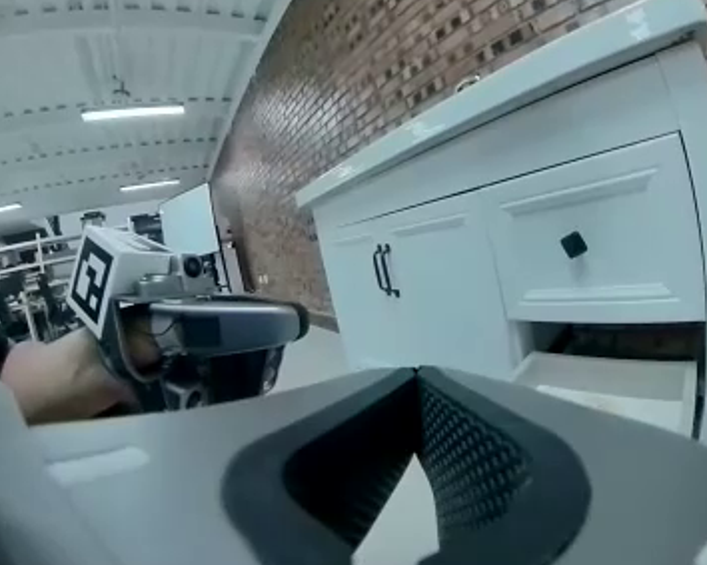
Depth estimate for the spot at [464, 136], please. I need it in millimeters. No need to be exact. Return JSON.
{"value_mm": 414}

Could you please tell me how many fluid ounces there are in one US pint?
There are 16 US fluid ounces in one US pint.

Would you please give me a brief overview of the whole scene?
A gripper with dark, textured pads fills the foreground, facing a white cabinet that has doors, a closed drawer front and an open drawer below it. A brick-patterned wall rises behind the cabinet. At the left, a hand is near another device, with shelving and clutter in the background.

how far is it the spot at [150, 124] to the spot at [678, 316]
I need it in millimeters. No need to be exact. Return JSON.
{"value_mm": 4802}

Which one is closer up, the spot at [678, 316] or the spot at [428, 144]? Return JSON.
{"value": "spot at [678, 316]"}

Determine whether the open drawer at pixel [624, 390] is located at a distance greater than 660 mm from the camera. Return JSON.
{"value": false}

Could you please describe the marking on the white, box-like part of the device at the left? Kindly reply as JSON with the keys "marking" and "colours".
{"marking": "square fiducial-style tag", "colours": ["black", "white"]}

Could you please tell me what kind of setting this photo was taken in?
It was taken indoors, in a large room with a high white ceiling and bright strip lights.

